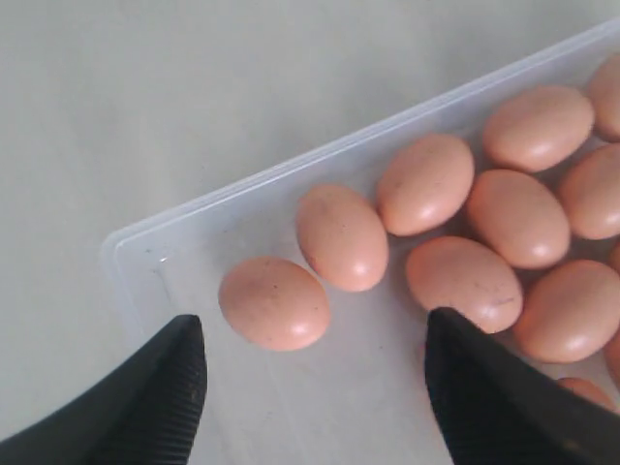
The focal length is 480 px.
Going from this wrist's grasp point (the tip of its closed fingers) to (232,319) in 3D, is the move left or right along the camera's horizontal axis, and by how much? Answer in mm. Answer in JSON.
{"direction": "left", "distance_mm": 37}

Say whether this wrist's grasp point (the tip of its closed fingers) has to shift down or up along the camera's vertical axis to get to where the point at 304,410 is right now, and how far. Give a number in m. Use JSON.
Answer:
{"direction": "down", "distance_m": 0.072}

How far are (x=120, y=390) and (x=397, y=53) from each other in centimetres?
26.1

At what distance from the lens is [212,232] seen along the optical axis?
0.889ft

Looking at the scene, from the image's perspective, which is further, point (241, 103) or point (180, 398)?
point (241, 103)

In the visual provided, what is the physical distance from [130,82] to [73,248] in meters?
0.101

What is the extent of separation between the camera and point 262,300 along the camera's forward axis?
223 mm

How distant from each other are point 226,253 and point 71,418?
0.196 meters

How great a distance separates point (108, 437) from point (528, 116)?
236 mm

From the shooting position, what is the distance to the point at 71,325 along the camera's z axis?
0.856 feet

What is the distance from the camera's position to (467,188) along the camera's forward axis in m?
0.238

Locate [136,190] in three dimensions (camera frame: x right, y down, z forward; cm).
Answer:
(-9.8, -1.3, 27.3)

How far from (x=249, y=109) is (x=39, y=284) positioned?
152 millimetres

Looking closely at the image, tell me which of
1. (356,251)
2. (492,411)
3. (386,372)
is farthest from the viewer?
(386,372)

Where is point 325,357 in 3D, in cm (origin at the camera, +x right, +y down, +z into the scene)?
(0.9, 7.9, 26.2)

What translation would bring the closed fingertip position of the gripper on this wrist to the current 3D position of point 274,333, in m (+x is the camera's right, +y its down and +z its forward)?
(-0.017, 0.022, 0.103)

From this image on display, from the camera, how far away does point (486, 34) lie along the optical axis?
0.298 m

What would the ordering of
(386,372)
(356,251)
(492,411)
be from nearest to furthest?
(492,411) → (356,251) → (386,372)

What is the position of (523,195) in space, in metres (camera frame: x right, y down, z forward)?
(0.105, -0.009, 0.235)

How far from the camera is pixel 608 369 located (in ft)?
0.740

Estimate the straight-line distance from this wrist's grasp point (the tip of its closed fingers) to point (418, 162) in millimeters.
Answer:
138

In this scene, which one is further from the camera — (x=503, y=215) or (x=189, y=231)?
(x=189, y=231)

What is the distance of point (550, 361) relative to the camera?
0.745 ft

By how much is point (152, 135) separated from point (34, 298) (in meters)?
0.110

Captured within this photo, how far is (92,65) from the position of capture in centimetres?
28.4

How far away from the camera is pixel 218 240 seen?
10.65 inches

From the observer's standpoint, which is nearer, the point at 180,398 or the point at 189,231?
the point at 180,398
